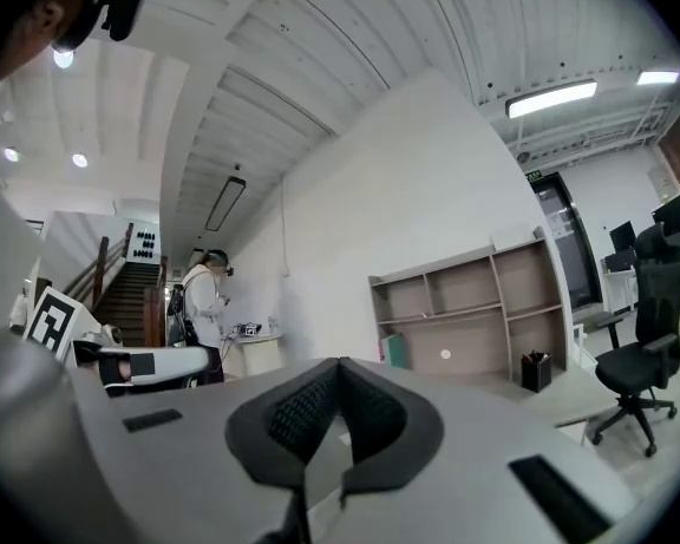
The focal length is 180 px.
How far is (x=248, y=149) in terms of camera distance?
1556 millimetres

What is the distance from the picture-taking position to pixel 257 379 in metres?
0.07

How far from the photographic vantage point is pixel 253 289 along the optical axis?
89.69 inches

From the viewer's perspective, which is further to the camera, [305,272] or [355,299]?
[305,272]

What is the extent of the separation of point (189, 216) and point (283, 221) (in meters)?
1.89

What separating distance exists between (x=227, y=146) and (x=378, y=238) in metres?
1.83

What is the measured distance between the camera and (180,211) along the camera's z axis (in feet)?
7.00

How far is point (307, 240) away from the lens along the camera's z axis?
1581 millimetres

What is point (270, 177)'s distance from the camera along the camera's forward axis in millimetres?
2025

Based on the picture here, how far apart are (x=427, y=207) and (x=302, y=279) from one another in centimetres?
114.6

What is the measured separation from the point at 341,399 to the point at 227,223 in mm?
3415

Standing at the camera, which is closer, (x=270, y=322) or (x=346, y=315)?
(x=346, y=315)

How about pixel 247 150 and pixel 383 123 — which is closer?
pixel 383 123

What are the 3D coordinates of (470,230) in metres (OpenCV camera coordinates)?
(0.659, -0.208, 0.772)

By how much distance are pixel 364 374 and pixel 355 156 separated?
1.57 metres

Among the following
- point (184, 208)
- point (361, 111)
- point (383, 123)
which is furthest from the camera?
point (184, 208)

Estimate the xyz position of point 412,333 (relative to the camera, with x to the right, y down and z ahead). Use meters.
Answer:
(0.404, 0.343, 0.925)

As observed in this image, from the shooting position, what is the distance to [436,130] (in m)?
0.88

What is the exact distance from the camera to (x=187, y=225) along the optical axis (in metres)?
2.51

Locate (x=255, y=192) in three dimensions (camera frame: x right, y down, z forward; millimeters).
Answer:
(-1176, -1103, 2230)

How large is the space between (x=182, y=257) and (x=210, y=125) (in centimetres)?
375.1

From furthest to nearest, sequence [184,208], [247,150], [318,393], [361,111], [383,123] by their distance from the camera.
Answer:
[184,208], [247,150], [361,111], [383,123], [318,393]

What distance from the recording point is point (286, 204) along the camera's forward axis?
189.7 cm
